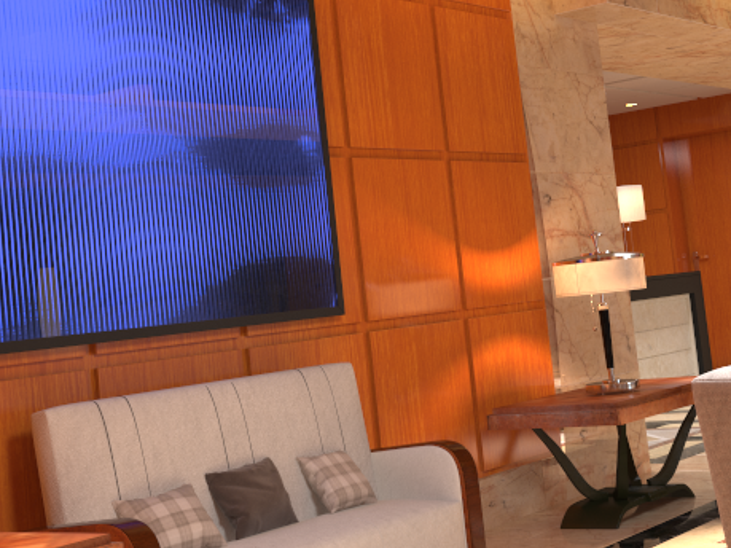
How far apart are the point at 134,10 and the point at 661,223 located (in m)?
11.4

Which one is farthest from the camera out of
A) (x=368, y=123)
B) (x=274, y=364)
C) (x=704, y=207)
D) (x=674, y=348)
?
(x=704, y=207)

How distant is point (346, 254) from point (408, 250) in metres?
0.47

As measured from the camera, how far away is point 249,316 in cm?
577

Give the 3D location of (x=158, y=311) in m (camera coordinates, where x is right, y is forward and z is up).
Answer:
(-0.78, 5.40, -0.14)

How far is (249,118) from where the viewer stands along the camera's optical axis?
588 cm

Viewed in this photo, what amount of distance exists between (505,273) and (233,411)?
2.46m

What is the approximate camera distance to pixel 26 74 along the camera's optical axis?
197 inches

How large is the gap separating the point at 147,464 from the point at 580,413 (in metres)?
2.35

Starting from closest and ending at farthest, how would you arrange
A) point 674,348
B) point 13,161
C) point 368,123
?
point 13,161 < point 368,123 < point 674,348

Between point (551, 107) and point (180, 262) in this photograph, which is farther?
point (551, 107)

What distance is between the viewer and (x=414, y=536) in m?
5.36

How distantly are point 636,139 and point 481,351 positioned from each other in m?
9.50

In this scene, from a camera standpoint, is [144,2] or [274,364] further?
[274,364]

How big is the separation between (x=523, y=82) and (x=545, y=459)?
6.79 feet

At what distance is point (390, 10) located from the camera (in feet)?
22.4

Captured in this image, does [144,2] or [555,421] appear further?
[555,421]

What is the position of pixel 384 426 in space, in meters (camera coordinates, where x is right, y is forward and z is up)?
(0.09, 6.49, -0.68)

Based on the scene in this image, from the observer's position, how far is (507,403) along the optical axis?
287 inches

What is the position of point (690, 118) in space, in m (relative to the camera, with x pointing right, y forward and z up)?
(3.66, 15.67, 1.74)

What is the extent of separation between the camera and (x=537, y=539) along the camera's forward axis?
6.69 meters

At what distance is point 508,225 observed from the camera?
294 inches

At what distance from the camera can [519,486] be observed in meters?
7.40
